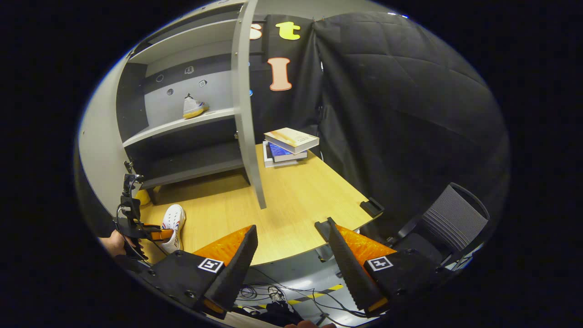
Estimate how far from the lens the point at (332, 270) is.
=> 0.847 metres.
What's the camera depth reading for the point at (280, 255)?
=> 0.304 metres.
Between the point at (336, 116) and the point at (258, 211), which is at greater depth?
=> The point at (336, 116).
What distance separates the point at (294, 79) from the camera?
=> 0.814 metres.
From the camera's point of view, is the point at (276, 224) or the point at (340, 185) farther away?
=> The point at (340, 185).
